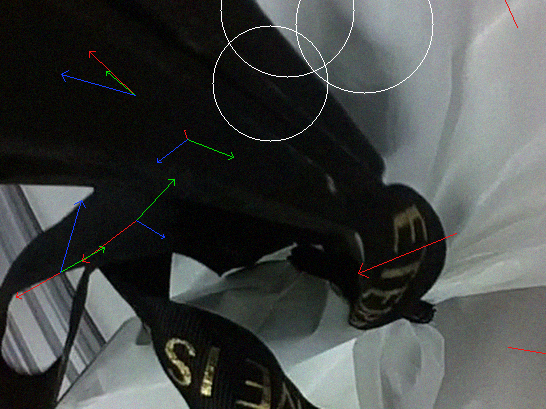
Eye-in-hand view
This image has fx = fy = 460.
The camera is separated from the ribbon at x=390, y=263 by 7.5 cm.
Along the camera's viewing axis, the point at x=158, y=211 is 10.8 cm out.
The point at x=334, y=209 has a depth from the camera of 6.5 cm.
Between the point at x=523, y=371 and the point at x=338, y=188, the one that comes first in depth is the point at x=338, y=188.
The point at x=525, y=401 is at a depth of 13.7 cm.
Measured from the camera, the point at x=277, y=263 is 12.3 cm away.
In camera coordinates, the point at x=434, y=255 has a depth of 8.1 cm.
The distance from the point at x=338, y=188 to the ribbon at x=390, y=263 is 1.8 cm.
